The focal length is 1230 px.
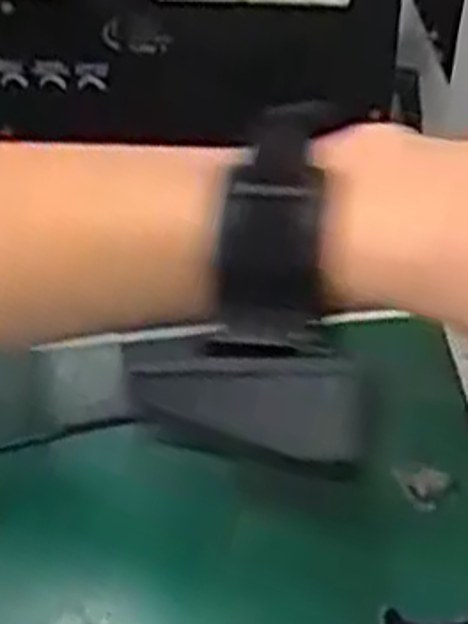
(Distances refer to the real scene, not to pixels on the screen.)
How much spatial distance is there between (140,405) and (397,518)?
9.4cm

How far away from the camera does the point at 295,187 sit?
334mm

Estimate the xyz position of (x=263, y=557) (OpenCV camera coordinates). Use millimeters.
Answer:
(9, 77, 383)

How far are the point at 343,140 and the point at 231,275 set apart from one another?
5.0 centimetres

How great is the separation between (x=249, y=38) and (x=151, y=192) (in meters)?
0.148

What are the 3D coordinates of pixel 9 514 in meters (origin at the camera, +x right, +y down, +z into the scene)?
(-0.074, 0.067, 0.402)

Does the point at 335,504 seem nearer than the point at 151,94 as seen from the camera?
Yes

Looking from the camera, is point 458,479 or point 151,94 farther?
point 151,94

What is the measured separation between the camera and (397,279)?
13.03 inches

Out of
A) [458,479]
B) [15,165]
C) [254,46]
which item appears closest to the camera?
[15,165]

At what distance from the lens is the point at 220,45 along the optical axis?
19.04 inches

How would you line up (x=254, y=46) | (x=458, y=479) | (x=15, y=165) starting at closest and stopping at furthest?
1. (x=15, y=165)
2. (x=458, y=479)
3. (x=254, y=46)

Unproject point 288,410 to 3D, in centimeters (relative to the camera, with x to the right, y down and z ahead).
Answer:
(1.5, 2.8, 34.6)

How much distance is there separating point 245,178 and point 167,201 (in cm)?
2.5

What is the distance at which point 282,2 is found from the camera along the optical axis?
0.466 m

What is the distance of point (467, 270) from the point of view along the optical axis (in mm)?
327

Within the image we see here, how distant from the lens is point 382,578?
372mm

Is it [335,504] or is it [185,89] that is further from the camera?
[185,89]

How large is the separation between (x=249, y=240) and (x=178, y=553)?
11.2 centimetres

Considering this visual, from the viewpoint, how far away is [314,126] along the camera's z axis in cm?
36.0

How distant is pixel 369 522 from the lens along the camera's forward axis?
39.2cm

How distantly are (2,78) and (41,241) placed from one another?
0.161 meters

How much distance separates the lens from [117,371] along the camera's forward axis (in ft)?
1.207
